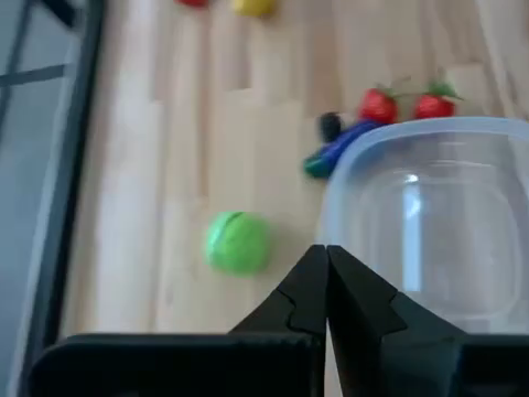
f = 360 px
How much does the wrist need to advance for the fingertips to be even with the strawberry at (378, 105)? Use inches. Roughly 8.4 in.
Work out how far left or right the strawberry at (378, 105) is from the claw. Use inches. 2.2 in right, roughly.
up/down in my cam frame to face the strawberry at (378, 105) Go up to aim at the strawberry at (378, 105).
